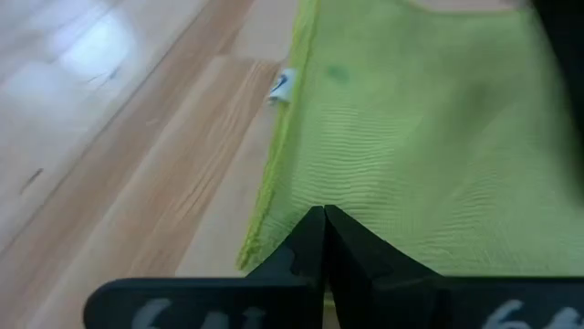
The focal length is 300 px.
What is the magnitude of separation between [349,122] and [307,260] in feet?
0.29

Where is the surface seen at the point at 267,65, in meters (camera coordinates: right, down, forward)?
(-0.016, -0.061, 0.175)

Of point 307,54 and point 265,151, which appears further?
point 307,54

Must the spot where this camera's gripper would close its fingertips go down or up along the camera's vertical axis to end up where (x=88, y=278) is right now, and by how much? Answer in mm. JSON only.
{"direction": "down", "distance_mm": 25}

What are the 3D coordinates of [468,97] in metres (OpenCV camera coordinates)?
(0.084, -0.034, 0.141)

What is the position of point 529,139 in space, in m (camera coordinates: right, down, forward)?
(0.101, -0.012, 0.125)

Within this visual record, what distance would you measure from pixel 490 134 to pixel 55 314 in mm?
190

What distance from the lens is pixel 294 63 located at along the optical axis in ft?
0.56

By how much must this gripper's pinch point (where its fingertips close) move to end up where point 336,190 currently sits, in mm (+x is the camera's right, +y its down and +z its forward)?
(7, -10, 13)

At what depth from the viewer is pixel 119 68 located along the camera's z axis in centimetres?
19.0

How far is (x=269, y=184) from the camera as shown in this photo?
0.13 meters

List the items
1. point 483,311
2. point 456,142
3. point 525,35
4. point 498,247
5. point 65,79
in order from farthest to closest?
point 65,79 → point 525,35 → point 456,142 → point 498,247 → point 483,311

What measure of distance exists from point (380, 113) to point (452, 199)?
5.1 cm

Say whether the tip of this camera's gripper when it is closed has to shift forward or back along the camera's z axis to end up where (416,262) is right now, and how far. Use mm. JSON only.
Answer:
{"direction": "back", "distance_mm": 46}

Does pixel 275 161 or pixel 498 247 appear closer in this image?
pixel 498 247

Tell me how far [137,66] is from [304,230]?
17.0cm

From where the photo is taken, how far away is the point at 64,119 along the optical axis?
169 millimetres

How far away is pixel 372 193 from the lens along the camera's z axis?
0.392ft

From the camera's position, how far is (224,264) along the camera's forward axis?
0.11 metres

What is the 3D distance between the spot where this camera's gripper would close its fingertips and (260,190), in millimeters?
33

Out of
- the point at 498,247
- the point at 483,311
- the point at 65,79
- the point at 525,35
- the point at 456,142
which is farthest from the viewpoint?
the point at 65,79

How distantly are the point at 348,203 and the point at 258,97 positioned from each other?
79 millimetres

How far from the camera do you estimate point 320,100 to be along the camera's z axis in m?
0.15

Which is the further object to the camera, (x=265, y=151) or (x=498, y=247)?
(x=265, y=151)

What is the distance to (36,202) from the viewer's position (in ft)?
0.45

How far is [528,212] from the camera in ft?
0.36

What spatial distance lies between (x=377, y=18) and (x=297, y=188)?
0.12 metres
